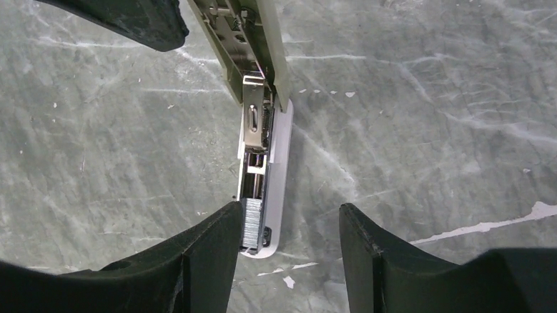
<question>Camera-to-stapler at 239,21 range in inches?</question>
<answer>About 4.6in</answer>
<question>Does the stapler at 239,21 lie left or right of the jaws?</question>
<answer>Left</answer>
